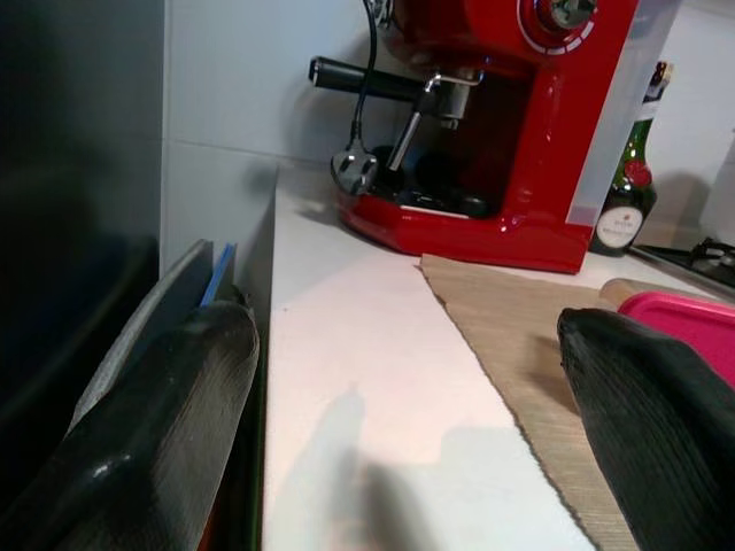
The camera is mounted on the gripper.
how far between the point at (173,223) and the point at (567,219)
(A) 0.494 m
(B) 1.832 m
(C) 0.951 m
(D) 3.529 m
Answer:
A
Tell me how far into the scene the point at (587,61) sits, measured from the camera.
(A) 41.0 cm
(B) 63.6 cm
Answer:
A
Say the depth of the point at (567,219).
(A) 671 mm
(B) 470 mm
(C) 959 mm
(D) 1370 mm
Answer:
B
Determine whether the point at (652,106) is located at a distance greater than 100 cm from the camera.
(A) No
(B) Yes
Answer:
A
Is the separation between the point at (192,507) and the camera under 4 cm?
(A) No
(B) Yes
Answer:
A
